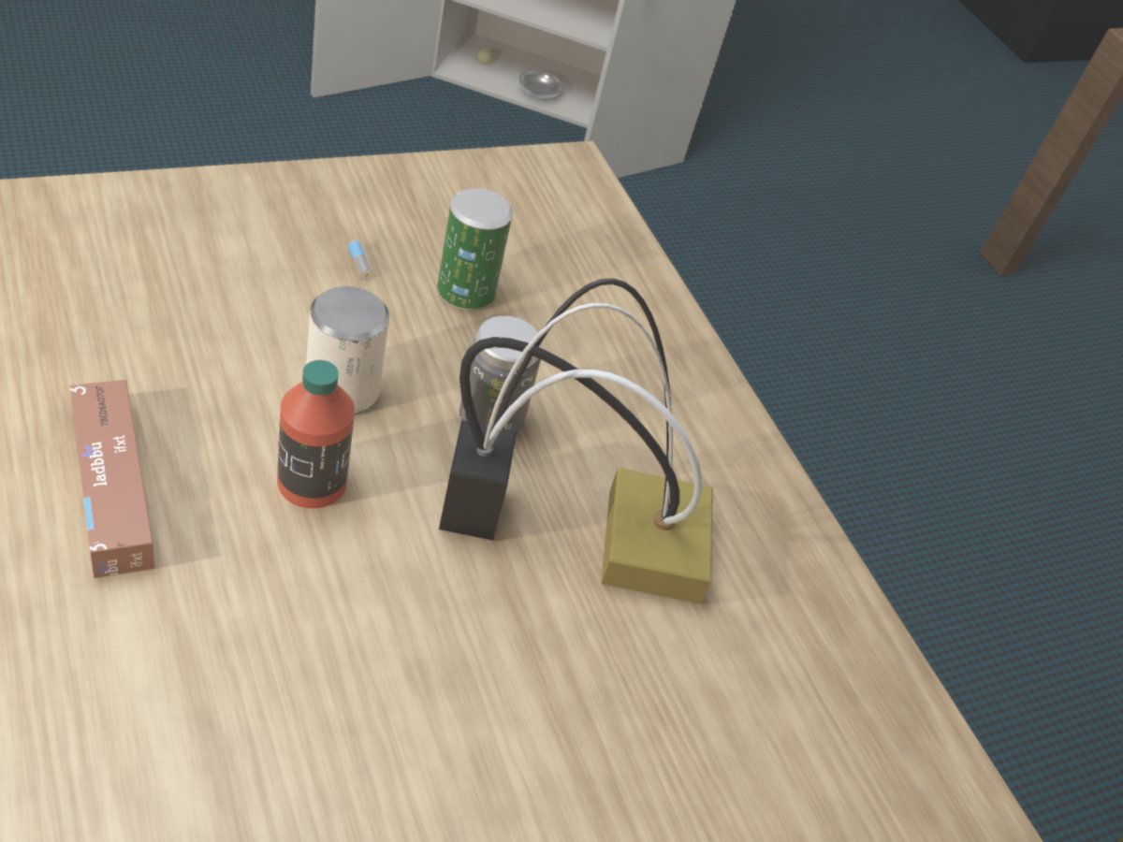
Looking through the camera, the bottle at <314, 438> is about 1.04 meters away.
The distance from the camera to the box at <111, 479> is 1.05 meters.
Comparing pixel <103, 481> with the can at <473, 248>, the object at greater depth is the can at <473, 248>.
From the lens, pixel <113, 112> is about 2.53 meters away.
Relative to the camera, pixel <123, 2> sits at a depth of 2.81 meters.
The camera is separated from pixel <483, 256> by 1.28 meters.
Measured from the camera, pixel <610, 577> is 1.11 meters away.
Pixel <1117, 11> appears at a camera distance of 3.51 meters.
